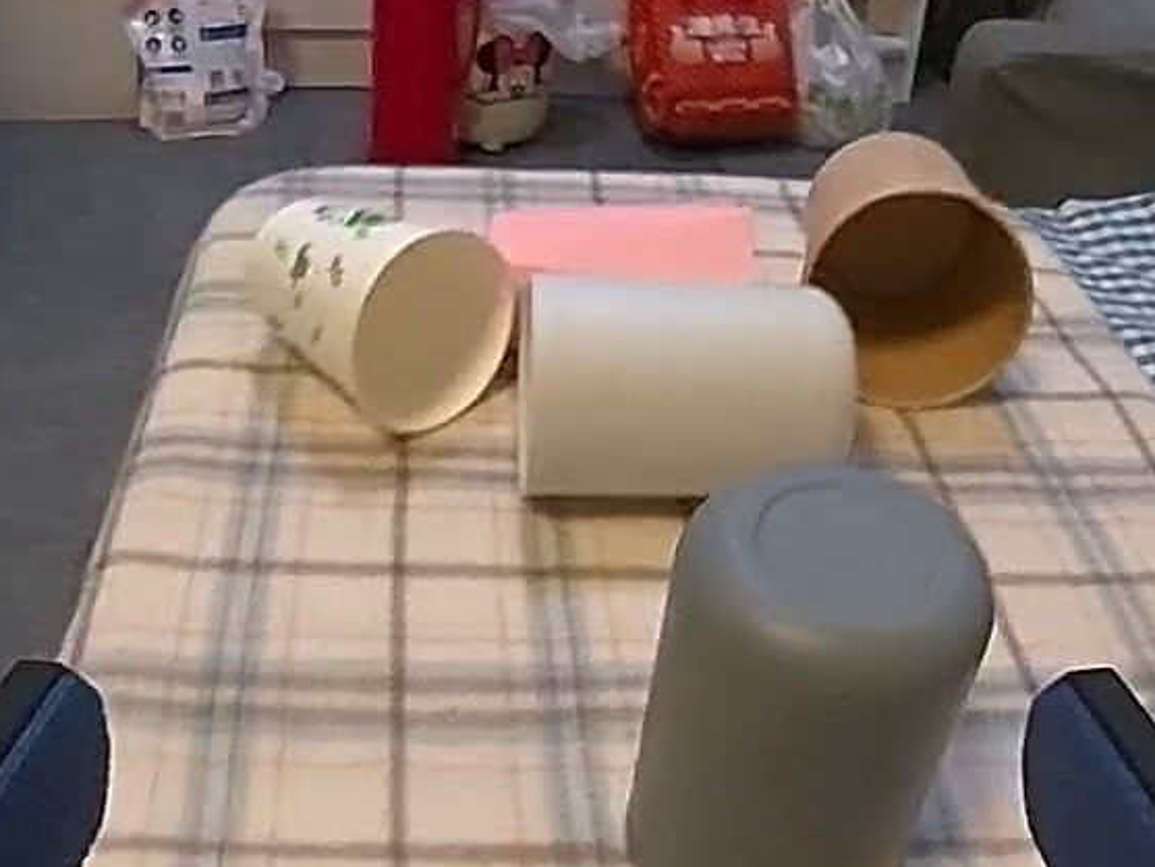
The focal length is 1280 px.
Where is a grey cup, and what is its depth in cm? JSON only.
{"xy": [805, 702], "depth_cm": 23.7}
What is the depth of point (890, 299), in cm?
53.6
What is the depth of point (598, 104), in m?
2.00
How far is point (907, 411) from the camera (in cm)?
47.0
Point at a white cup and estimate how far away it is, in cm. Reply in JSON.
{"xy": [683, 386], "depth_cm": 38.2}
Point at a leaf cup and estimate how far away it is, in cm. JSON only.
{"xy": [384, 314], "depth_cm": 41.0}
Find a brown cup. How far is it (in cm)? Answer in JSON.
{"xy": [917, 264], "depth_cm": 52.7}
